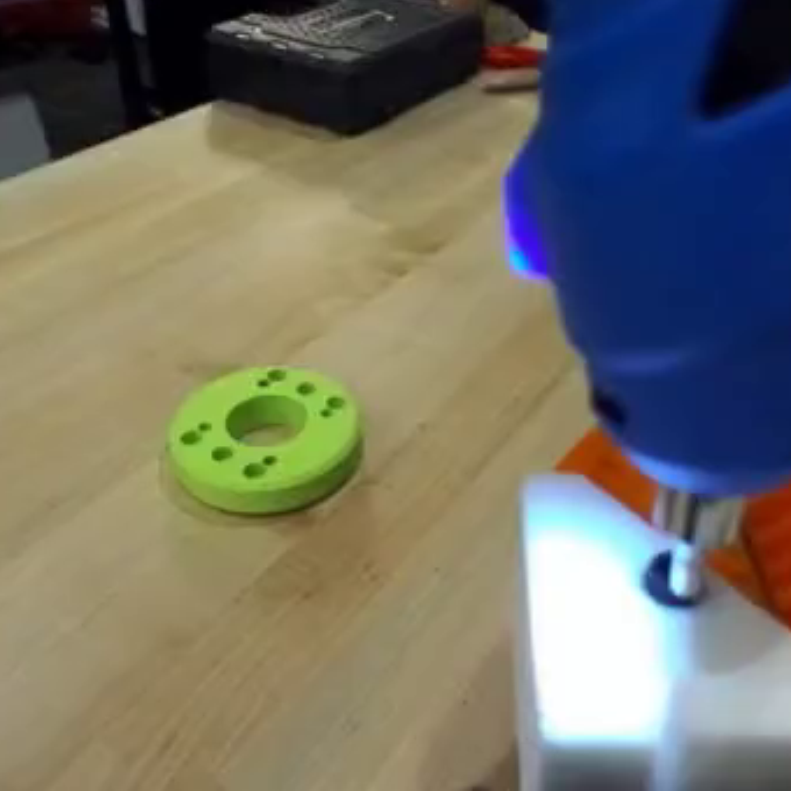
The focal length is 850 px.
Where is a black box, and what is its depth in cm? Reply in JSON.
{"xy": [338, 66], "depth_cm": 70.1}
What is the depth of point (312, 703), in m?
0.312
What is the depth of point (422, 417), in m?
0.444
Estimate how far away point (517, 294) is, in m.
0.546
